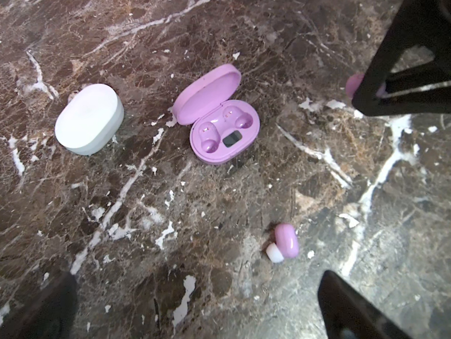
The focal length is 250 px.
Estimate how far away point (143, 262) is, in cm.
18.7
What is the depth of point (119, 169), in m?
0.21
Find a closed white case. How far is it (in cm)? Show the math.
Position in the image: (90, 118)
Edges: (66, 147), (115, 92)
Size in the image = √((115 − 66)² + (147 − 92)²) = 74 px
Physical size ≈ 5.8 cm
Distance from the camera = focal length × physical size / size in the image = 250 × 5.8 / 74 = 19.6 cm
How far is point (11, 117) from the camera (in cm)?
23.9
